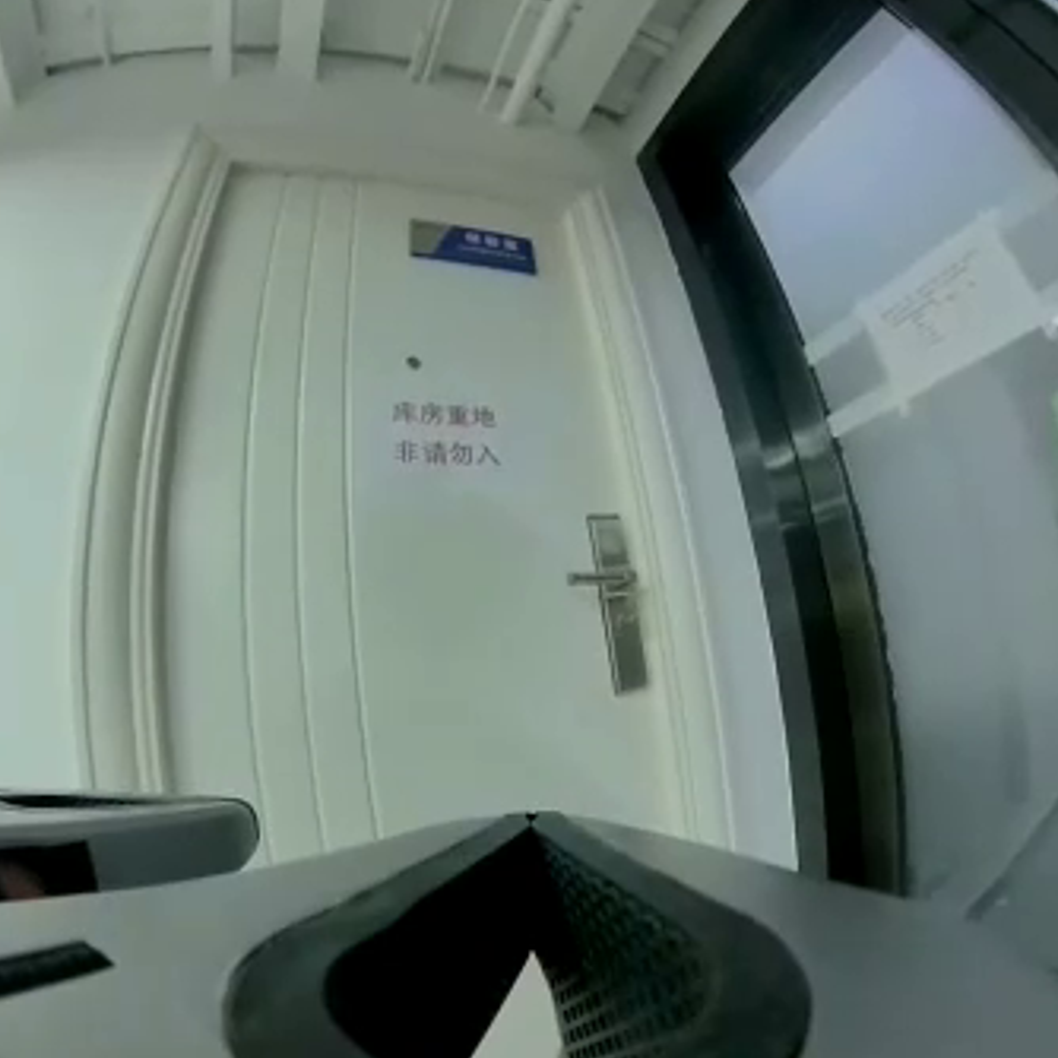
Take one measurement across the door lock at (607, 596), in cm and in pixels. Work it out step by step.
Actual span ≈ 32.9 cm
Opposite edges: (586, 519), (633, 693)
Span in pixels = sqrt((633 - 586)^2 + (693 - 519)^2) = 180 px
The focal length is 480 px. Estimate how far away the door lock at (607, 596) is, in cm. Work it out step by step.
Depth = focal length * actual span / span in pixels = 480 * 32.9 / 180 = 87.7 cm
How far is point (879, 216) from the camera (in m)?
0.67
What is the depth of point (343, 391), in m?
0.76
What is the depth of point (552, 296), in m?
0.95
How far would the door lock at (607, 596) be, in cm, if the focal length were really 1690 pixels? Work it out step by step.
Depth = focal length * actual span / span in pixels = 1690 * 32.9 / 180 = 308.9 cm
